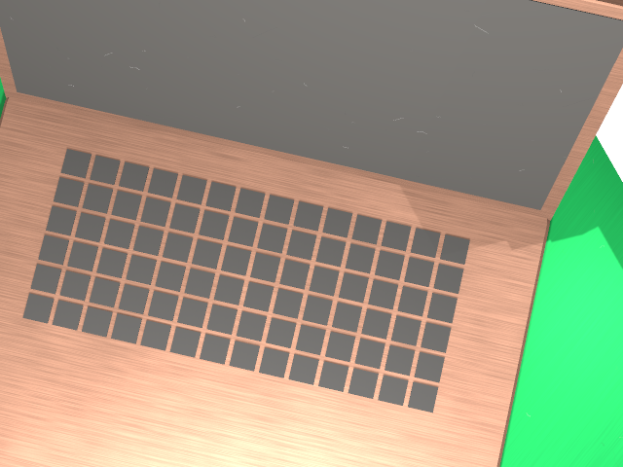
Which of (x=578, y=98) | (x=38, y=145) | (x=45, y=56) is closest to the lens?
(x=578, y=98)

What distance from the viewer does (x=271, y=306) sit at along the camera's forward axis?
2.645 ft

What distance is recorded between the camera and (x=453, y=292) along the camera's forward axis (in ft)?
2.65

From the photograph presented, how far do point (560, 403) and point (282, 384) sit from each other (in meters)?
0.17

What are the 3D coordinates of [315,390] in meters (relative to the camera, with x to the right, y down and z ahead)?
(0.003, 0.098, 0.799)

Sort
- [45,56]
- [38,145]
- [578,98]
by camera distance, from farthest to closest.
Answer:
1. [38,145]
2. [45,56]
3. [578,98]

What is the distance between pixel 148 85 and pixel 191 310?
143 mm

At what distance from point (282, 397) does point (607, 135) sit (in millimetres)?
263

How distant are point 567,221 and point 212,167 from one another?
230 mm

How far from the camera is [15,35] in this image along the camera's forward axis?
75.8cm

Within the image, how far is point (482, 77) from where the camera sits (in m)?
0.69

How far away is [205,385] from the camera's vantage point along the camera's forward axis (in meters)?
0.80

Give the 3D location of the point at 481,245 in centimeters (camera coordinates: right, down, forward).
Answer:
(10.7, 0.8, 81.1)

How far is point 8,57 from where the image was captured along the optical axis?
0.78m

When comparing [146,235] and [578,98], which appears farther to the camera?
[146,235]

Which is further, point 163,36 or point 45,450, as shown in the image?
point 45,450

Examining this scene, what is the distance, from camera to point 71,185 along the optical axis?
816 millimetres

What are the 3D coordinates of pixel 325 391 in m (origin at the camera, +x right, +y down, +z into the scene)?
(0.009, 0.098, 0.799)

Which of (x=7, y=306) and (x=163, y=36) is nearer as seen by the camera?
(x=163, y=36)

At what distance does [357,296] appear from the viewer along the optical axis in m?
0.81

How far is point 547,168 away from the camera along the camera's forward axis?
0.76 metres

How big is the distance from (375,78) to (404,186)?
0.12 m

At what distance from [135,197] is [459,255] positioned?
0.21m
